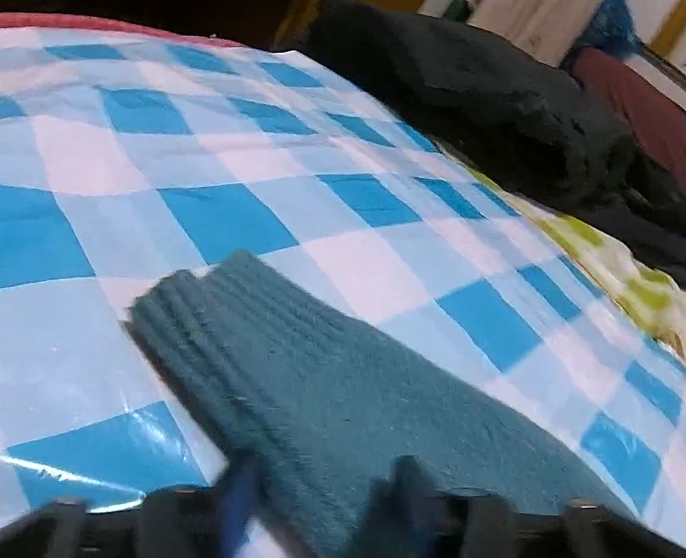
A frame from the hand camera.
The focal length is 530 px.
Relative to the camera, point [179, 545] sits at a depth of 75 mm.
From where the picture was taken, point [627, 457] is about 246 mm away.
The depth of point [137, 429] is 141 mm.
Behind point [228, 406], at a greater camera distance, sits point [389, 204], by 186 mm.
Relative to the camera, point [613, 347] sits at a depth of 351 mm.
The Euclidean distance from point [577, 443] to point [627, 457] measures 43 mm.
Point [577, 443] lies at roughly 236 mm from the camera.
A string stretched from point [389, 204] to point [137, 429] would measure 238 mm.
